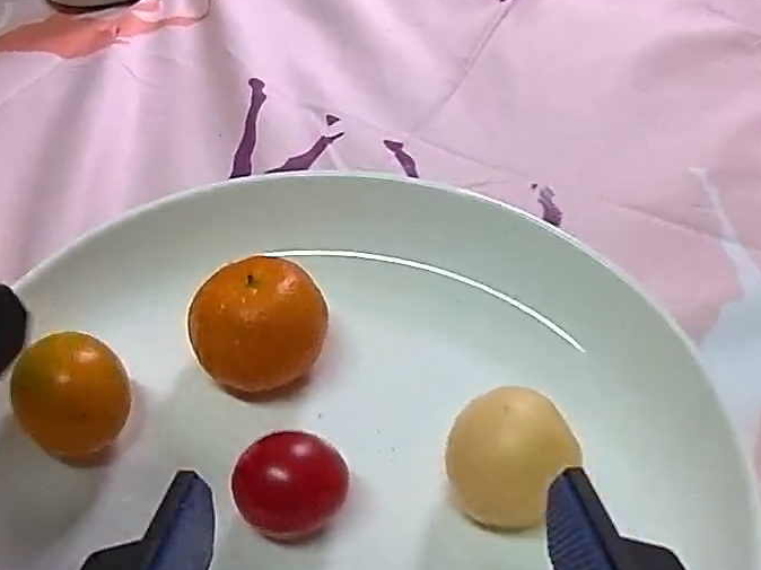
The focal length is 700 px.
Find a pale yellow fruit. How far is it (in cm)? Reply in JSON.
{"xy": [508, 458], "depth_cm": 18.3}
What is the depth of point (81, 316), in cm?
23.1
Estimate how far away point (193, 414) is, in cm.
22.3
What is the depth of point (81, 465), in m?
0.21
